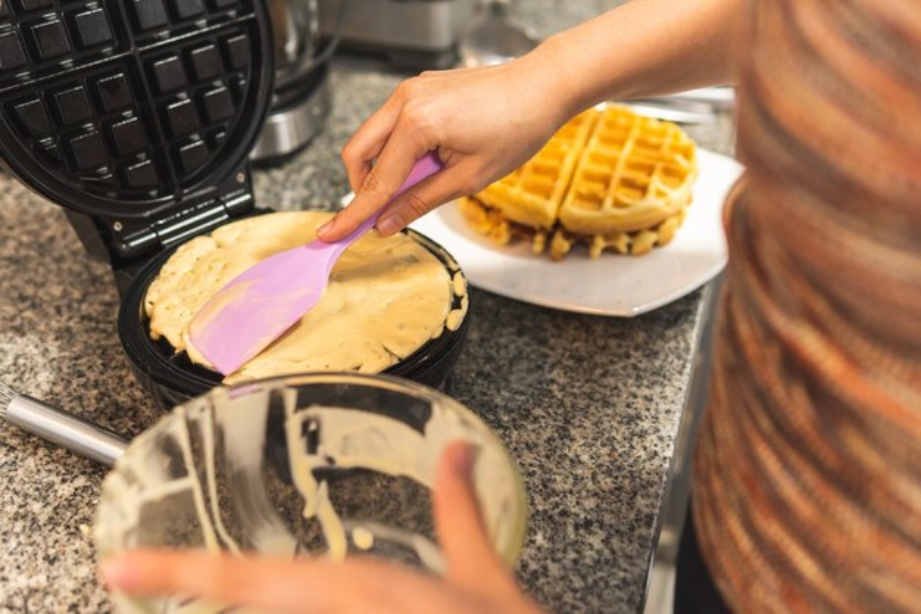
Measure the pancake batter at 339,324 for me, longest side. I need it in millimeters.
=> Estimated 192mm.
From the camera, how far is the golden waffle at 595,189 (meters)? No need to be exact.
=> Maybe 1.02m.
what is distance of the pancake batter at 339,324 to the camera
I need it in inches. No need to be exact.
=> 33in, roughly.
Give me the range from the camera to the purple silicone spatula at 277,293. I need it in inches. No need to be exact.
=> It's roughly 33in from the lens.
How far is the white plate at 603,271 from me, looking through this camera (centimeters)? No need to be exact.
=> Around 99cm.
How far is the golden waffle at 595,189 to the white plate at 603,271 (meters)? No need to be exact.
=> Close to 0.07m.
